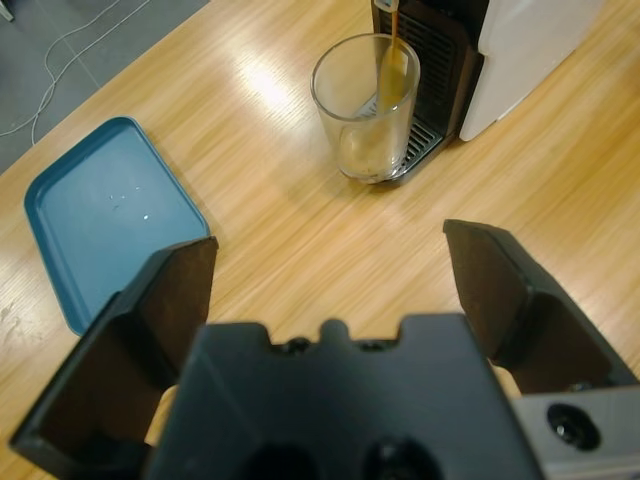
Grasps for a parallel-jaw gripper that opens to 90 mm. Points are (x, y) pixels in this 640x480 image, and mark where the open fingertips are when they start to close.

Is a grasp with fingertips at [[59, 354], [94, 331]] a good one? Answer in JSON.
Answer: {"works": false, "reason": "off_balance"}

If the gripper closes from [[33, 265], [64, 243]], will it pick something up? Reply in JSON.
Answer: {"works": true}

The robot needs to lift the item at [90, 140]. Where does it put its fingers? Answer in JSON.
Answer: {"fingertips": [[28, 248], [57, 227]]}

